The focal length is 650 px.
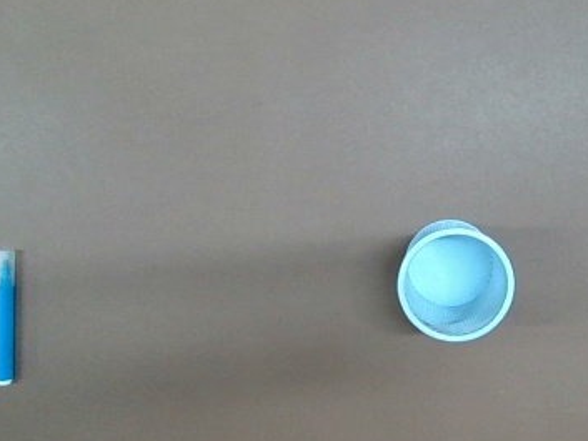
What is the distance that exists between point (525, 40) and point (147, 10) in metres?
0.331

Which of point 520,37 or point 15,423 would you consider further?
point 15,423

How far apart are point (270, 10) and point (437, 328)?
310 millimetres

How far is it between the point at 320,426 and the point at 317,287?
137mm

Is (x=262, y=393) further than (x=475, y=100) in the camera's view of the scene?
Yes

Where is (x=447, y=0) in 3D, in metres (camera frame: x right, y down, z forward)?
(0.132, -0.188, 0.556)

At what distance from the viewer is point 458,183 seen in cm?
56.7

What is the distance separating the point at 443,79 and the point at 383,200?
4.66 inches

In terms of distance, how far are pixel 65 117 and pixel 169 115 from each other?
96 millimetres

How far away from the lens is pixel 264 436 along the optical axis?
621 mm

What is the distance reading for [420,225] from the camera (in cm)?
57.6

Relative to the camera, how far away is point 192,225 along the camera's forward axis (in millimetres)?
615

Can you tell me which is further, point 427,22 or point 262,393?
point 262,393

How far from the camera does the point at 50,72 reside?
62.5cm

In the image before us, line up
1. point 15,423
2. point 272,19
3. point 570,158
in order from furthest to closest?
point 15,423
point 272,19
point 570,158

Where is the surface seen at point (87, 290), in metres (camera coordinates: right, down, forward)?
(-0.193, 0.068, 0.639)

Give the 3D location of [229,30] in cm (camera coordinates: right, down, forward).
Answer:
(-5.4, -16.5, 59.3)

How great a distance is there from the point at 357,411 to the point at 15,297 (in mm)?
344

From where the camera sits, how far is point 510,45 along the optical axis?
21.61 inches

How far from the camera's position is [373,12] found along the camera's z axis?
0.568 m

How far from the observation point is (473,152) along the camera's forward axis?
22.12 inches

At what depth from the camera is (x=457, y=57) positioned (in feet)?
1.831

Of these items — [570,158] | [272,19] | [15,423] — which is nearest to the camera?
[570,158]
